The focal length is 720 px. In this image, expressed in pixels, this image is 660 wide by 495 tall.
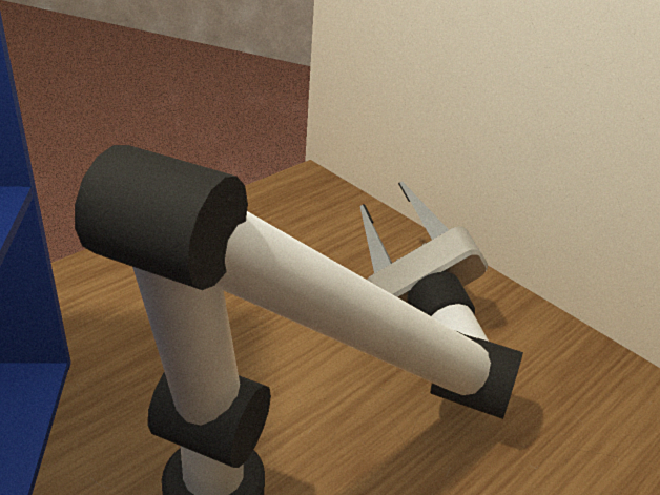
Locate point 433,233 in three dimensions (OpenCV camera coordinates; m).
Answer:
(0.118, -0.016, 0.820)

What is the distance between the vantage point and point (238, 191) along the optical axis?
41.3 centimetres

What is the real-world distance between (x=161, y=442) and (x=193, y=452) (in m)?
0.131

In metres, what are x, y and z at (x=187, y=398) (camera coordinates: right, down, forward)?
(-0.102, 0.108, 0.514)

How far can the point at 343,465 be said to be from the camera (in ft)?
2.225

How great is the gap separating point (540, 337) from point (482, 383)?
0.668 ft

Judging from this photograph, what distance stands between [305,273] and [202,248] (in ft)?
0.323

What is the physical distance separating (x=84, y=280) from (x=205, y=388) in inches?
16.68

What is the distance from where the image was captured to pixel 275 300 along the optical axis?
0.467 metres

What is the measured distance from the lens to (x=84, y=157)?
9.125 feet

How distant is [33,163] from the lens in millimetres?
2718

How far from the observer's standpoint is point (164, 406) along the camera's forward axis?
54.7 centimetres

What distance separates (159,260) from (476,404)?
400mm

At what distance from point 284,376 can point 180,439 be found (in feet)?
0.732

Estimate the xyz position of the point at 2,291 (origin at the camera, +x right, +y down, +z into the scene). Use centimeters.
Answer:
(-31.1, 4.2, 68.2)

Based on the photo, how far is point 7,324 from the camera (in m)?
0.707

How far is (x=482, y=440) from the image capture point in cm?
71.3

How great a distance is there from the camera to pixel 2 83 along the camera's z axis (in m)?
0.561
